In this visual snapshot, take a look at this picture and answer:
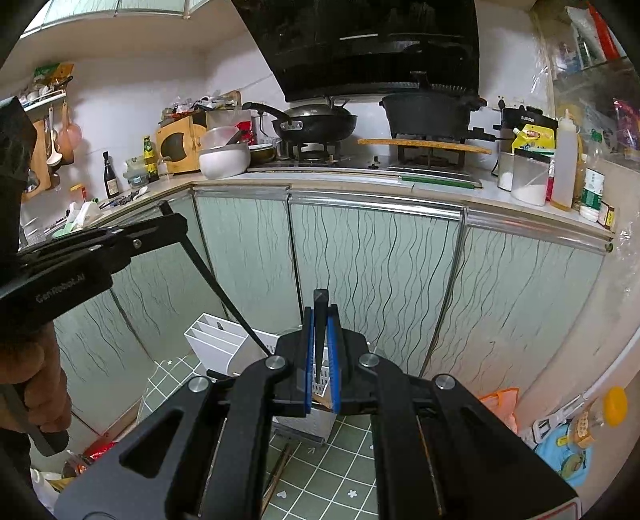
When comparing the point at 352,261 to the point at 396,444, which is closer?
the point at 396,444

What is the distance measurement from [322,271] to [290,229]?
0.503ft

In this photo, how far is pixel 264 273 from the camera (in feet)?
2.781

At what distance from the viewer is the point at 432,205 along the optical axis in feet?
1.583

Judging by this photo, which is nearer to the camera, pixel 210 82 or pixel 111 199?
pixel 111 199

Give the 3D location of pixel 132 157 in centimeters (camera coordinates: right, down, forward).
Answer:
(-100.6, -53.3, 97.7)

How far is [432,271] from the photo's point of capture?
54.8cm

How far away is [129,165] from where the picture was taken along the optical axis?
3.143ft

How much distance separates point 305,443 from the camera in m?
0.332

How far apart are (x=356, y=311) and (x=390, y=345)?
161 millimetres

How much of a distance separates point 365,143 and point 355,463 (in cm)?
77.0

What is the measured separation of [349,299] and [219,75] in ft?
5.109

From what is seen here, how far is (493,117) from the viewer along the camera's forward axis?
69.4 cm

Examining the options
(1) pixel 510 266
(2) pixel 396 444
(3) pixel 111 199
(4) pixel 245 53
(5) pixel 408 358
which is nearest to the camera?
(2) pixel 396 444

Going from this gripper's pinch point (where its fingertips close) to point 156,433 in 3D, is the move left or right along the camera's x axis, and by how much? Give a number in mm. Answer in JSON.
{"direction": "left", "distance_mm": 47}

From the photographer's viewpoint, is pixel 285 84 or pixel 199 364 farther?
pixel 285 84

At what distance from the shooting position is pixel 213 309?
3.488 feet

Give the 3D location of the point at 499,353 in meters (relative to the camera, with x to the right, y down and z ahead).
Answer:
(0.521, 0.280, 0.521)

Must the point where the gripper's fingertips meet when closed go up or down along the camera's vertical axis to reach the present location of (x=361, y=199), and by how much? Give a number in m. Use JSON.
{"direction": "up", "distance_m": 0.170}

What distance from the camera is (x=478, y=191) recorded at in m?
0.470

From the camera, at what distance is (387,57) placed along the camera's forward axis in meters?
0.688

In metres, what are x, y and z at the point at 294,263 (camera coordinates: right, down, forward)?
(-0.069, 0.024, 0.755)

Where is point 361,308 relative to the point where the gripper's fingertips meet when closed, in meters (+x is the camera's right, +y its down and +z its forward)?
(0.128, 0.118, 0.581)

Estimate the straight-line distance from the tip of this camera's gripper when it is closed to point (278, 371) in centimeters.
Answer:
5.6

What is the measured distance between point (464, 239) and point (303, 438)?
0.498 m

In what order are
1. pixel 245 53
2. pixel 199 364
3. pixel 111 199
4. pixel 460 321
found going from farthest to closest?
pixel 245 53, pixel 111 199, pixel 460 321, pixel 199 364

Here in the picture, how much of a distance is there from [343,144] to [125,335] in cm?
121.6
